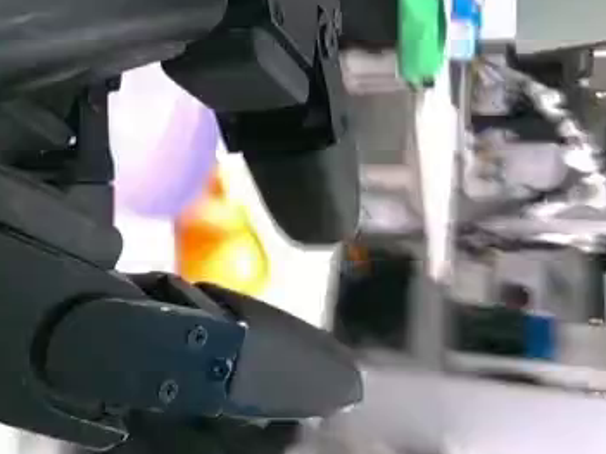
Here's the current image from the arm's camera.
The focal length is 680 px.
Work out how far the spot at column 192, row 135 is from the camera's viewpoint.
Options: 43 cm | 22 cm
43 cm

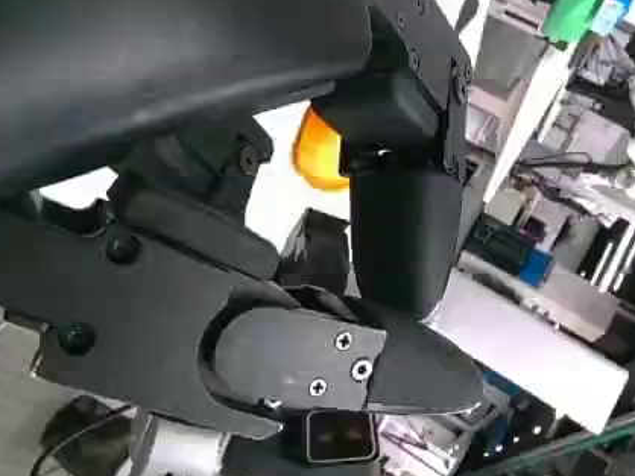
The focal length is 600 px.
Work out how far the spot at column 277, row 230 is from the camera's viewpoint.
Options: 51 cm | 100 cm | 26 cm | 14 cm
51 cm

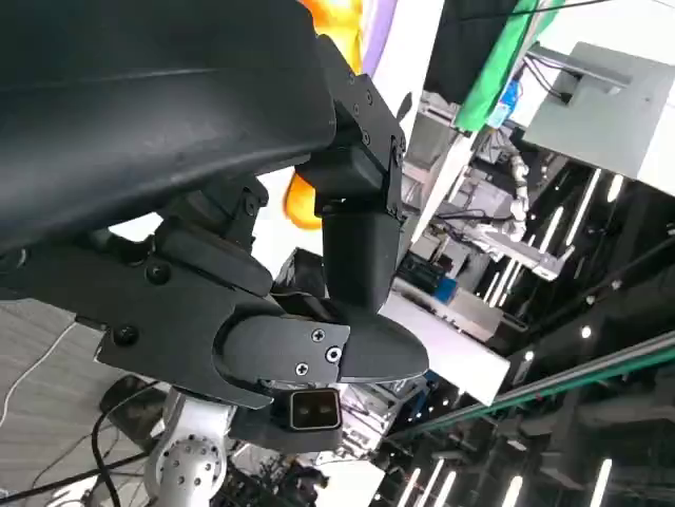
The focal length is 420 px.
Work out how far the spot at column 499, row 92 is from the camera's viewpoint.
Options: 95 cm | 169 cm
95 cm

